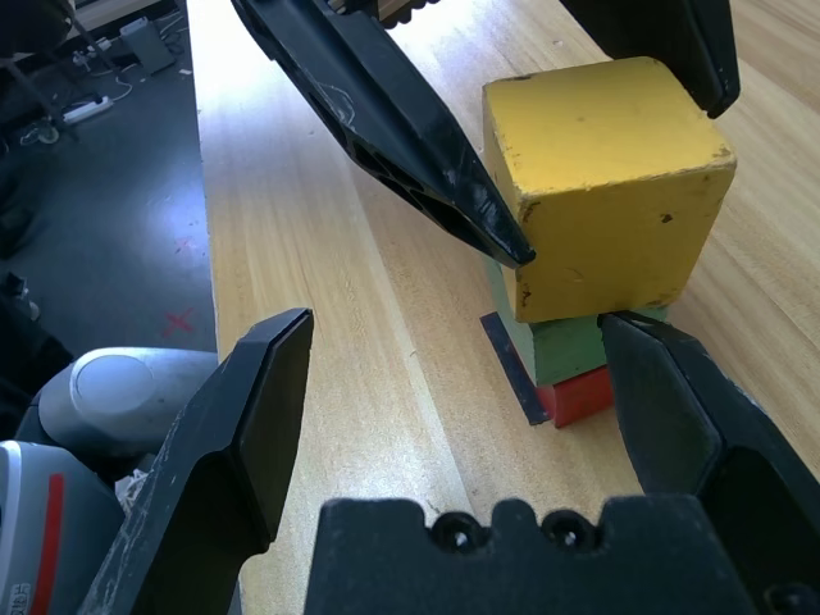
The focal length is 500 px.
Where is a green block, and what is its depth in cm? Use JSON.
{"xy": [559, 351], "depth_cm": 14.4}
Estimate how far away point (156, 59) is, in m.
2.30
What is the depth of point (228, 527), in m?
0.09
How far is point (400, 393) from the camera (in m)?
0.22
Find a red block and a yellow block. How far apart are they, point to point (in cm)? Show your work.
Red block: at (582, 396), depth ≈ 17.5 cm
Yellow block: at (610, 167), depth ≈ 9.2 cm
Gap across the image ≈ 6.2 cm
Depth gap = 17.5 - 9.2 = 8.3 cm
Total distance = √(gap across the image² + depth gap²) = √(6.2² + 8.3²) = 10.4 cm
